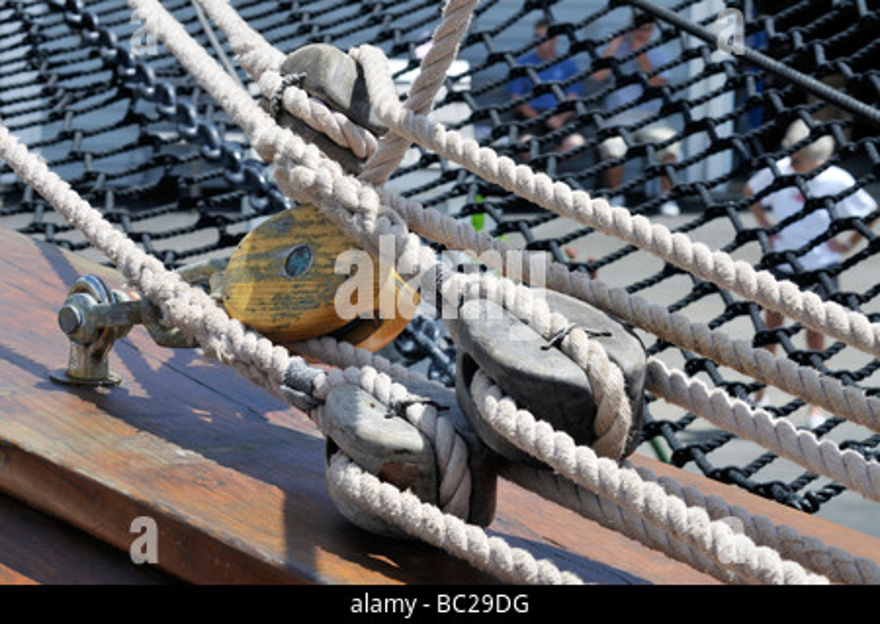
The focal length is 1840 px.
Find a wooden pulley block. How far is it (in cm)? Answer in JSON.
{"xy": [313, 284], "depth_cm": 172.2}
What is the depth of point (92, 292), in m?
1.783
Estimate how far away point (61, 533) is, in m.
1.579
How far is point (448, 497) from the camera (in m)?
1.510
